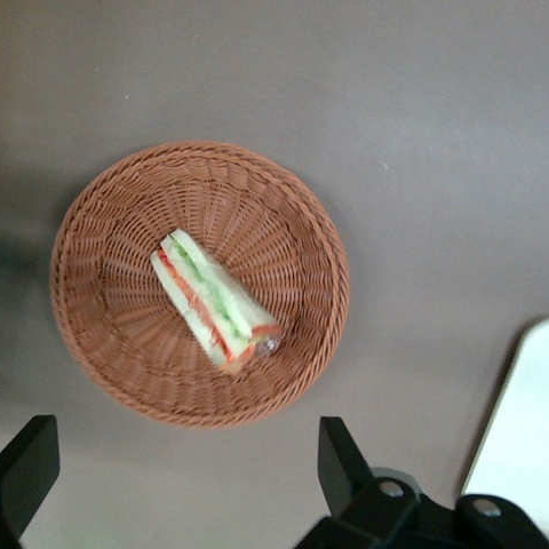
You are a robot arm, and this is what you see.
- If a lidar swept both from the same distance, which of the basket at (243, 206) or the sandwich would it hit with fewer beams?
- the sandwich
- Which item needs a wide doorway for the arm to carry it through, the sandwich or the basket at (243, 206)?
- the basket
